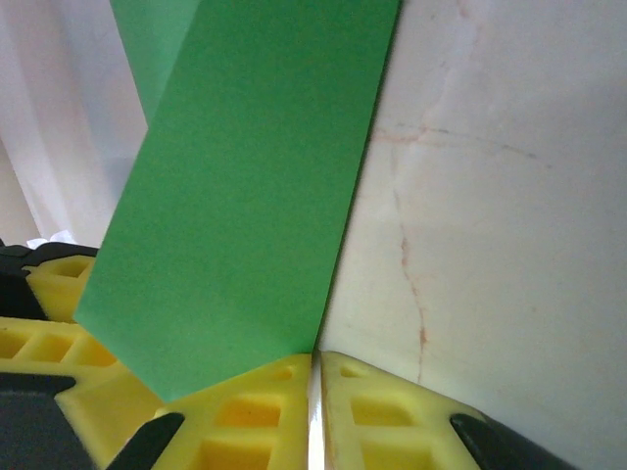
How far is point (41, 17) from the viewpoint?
7.11 inches

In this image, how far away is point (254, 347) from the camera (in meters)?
0.09

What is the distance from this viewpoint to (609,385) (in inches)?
1.84

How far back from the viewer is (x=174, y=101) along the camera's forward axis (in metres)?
0.07

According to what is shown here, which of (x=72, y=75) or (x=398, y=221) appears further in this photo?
(x=72, y=75)

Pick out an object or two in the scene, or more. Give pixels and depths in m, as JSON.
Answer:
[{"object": "paper", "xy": [255, 166], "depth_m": 0.068}]

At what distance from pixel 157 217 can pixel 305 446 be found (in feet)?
0.16

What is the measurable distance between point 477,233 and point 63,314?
0.13m

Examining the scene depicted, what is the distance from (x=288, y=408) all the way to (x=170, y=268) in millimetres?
37

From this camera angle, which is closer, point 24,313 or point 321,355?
point 321,355

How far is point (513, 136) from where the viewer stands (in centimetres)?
4.6

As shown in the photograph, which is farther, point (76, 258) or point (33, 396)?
point (76, 258)

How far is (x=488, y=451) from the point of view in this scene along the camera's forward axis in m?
0.05

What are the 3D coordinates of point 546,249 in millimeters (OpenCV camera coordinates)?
(29, 2, 47)

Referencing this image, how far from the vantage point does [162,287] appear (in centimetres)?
8.3

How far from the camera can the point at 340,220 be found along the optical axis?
7.1cm

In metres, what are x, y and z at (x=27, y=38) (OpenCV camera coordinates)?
(-0.160, -0.111, 0.216)
